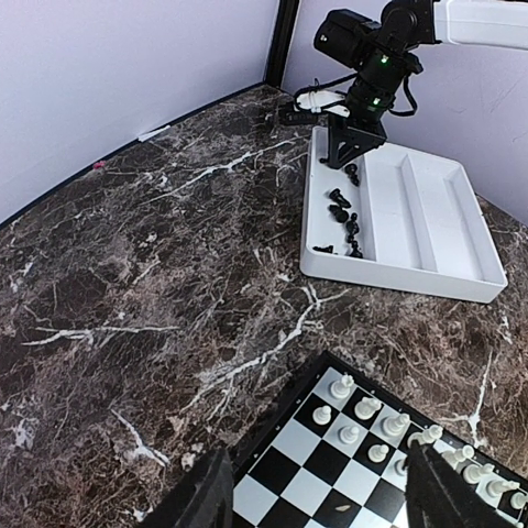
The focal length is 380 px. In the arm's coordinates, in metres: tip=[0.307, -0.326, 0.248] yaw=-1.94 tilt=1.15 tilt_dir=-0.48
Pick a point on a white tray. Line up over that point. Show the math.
White tray: at (424, 239)
Where the gripper would land: (255, 511)
Error right in the image ≈ 0.198 m
Error up in the image ≈ 0.329 m
Image right, in the arm's axes = (cos(yaw), sin(yaw)) = (cos(-1.94), sin(-1.94)) = (-0.361, -0.933)
Image up, in the arm's axes = (-sin(yaw), cos(yaw)) = (0.933, -0.361)
Move = error right × image right + error up × image up = 0.198 × (-0.361, -0.933) + 0.329 × (0.933, -0.361) = (0.235, -0.304) m
Goal = tip + move = (0.307, -0.326) + (0.235, -0.304) = (0.542, -0.630) m
Length of the move = √(0.235² + (-0.304)²) = 0.384 m
Lined up to begin with (within 0.02 m)? 0.384 ≥ 0.02, so no
